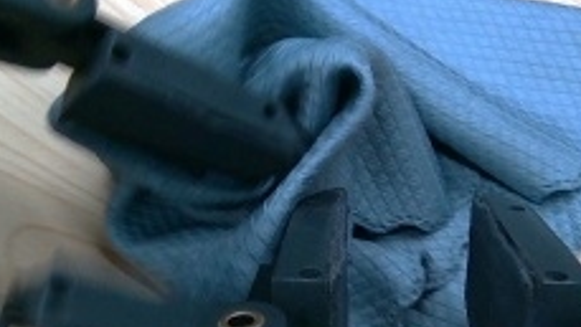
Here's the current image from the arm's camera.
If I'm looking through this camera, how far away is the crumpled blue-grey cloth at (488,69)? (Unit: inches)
5.1 inches
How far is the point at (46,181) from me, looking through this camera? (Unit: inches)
6.0 inches
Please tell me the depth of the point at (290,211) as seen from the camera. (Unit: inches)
3.4 inches
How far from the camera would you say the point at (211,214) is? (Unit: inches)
4.3 inches
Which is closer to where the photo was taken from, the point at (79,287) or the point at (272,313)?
the point at (272,313)
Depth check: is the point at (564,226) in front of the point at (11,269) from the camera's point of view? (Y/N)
Y
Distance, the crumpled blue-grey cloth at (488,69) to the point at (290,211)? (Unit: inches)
2.8 inches
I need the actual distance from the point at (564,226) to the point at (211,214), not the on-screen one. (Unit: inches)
2.7 inches
